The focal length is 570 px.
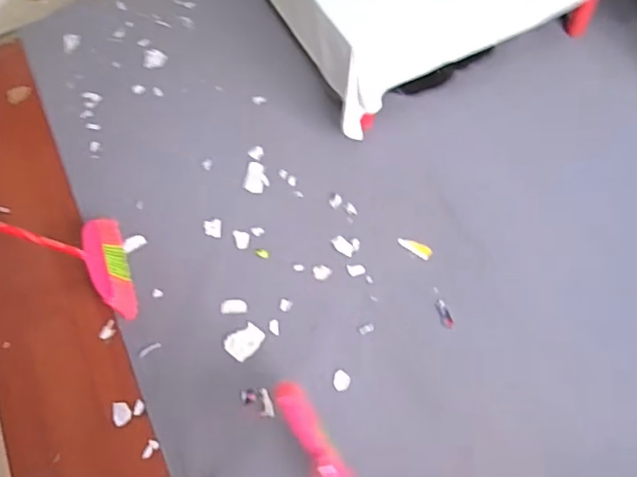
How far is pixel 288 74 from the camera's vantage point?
2097mm

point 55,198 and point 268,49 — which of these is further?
point 268,49

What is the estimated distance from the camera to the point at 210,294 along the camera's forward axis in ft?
5.488

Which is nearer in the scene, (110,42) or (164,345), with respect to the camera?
(164,345)

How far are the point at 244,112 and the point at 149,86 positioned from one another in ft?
1.403

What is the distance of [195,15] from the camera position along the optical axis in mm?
2363

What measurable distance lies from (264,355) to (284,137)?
2.552 feet

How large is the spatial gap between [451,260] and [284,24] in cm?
115.7

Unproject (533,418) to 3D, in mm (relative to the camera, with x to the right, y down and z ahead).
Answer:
(586, 490, 1537)

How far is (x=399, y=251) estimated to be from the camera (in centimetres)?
174.0

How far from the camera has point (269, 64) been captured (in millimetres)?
2150

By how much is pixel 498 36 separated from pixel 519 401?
49.15 inches

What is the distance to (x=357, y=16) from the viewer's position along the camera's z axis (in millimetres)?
1802

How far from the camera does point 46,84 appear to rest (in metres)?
2.229

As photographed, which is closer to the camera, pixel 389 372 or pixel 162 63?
pixel 389 372

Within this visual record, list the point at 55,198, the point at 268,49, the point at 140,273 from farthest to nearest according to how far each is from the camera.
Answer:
1. the point at 268,49
2. the point at 55,198
3. the point at 140,273

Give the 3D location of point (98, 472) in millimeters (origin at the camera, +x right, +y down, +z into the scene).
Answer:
(-551, 588, 1448)

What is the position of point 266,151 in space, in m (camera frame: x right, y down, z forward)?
(-0.178, -0.297, 1.960)

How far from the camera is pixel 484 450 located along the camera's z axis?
4.924 feet

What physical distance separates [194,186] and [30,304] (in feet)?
2.015

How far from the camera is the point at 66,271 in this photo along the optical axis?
5.837 feet

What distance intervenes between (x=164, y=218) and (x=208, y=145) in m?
0.314

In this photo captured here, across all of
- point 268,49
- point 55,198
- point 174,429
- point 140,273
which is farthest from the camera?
point 268,49
